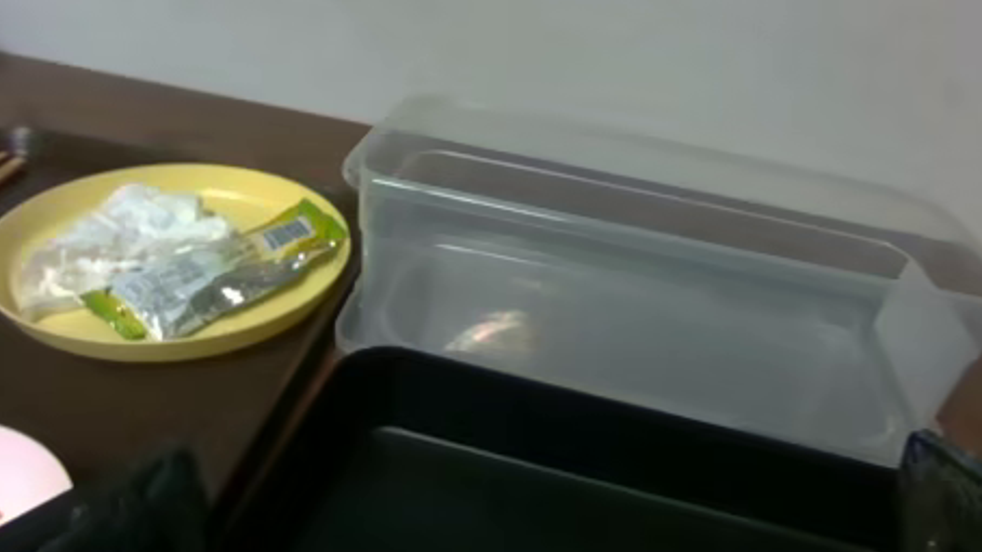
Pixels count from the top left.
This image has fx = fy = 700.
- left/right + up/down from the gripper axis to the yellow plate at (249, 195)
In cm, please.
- left: 18.2 cm; down: 8.5 cm
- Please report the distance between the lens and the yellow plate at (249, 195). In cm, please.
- 44.3 cm
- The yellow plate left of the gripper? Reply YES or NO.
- YES
